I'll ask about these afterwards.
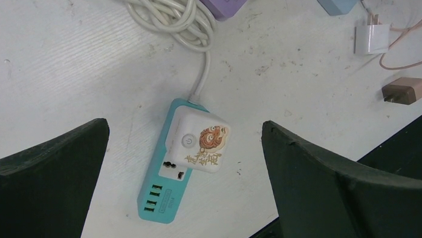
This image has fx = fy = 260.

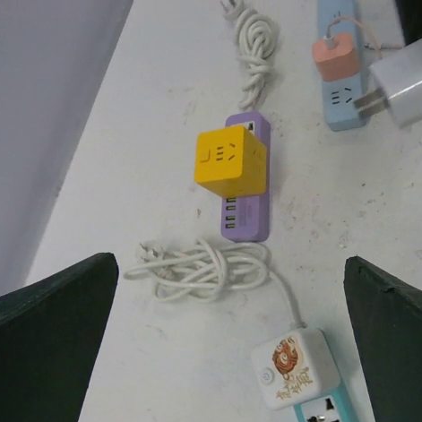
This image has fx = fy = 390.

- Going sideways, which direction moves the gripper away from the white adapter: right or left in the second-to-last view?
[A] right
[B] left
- B
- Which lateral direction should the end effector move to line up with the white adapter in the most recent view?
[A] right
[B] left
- A
